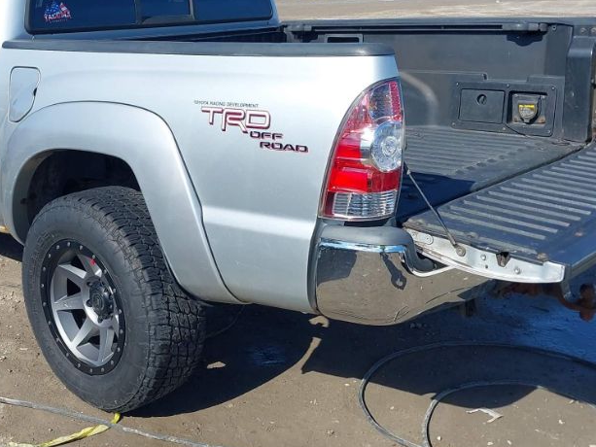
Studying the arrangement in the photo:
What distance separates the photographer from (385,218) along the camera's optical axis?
9.64 ft

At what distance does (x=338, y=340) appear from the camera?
454cm

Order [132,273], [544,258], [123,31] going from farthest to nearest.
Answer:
[123,31]
[132,273]
[544,258]

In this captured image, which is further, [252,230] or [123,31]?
[123,31]

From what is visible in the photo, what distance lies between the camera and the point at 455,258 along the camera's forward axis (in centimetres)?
296

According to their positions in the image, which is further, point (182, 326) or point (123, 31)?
point (123, 31)

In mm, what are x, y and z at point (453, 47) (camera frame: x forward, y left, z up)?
(4780, -854, 974)

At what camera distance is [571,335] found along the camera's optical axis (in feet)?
15.3

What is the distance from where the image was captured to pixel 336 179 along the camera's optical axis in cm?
286

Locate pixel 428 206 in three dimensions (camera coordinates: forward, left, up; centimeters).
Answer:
(318, -47, 6)

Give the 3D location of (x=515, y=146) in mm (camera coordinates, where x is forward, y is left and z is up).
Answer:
(4400, -1088, 391)

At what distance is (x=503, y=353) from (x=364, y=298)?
1773 millimetres

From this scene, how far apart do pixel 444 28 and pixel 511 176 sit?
4.13ft

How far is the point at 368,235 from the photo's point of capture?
9.31ft

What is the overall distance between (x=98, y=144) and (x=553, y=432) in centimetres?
222

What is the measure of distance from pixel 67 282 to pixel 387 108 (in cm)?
173

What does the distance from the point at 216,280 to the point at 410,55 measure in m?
2.29

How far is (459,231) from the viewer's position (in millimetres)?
3000

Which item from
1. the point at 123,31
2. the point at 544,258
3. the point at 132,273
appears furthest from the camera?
the point at 123,31

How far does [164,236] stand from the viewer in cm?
325

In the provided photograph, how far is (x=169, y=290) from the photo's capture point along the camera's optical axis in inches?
132

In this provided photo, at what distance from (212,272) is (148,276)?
0.29 m
